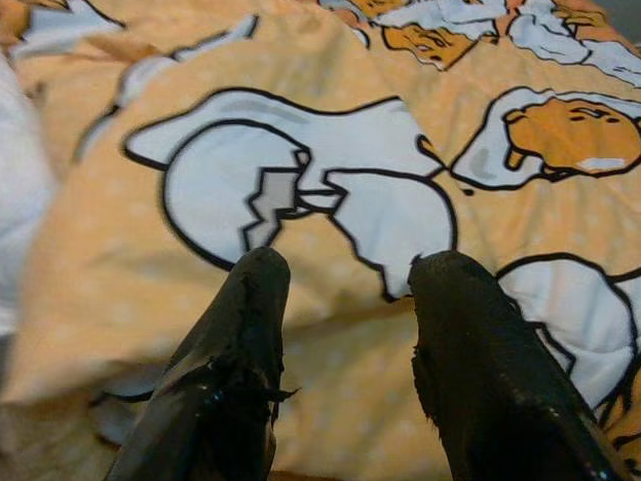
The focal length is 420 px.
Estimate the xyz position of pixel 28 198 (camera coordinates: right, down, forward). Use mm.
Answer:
(-231, -33, 327)

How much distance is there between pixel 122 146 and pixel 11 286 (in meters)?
0.159

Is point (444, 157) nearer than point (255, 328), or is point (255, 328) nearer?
point (255, 328)

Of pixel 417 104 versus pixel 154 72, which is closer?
pixel 154 72

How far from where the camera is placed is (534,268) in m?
0.290

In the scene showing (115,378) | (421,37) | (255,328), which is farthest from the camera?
(421,37)

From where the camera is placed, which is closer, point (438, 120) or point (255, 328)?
point (255, 328)

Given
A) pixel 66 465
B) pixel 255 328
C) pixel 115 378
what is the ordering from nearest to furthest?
pixel 255 328
pixel 115 378
pixel 66 465

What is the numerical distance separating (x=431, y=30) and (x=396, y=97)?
0.255 m

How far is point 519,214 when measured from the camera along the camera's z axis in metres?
0.313

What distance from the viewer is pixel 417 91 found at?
0.419 metres

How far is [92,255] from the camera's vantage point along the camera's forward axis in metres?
0.234

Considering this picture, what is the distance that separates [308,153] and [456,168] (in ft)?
0.412

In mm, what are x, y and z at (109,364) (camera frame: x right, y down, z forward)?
(-105, 62, 208)

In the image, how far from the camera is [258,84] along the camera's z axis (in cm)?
31.9

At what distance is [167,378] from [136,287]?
0.587ft

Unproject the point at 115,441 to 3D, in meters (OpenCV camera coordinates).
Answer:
(-0.145, 0.142, 0.295)

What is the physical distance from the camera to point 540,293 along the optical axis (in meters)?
0.282

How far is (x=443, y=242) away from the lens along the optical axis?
28.8 centimetres

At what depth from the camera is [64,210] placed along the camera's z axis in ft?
0.841

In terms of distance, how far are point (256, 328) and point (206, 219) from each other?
0.190 m

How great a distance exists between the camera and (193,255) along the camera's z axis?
239 mm

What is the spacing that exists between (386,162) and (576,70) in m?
0.322
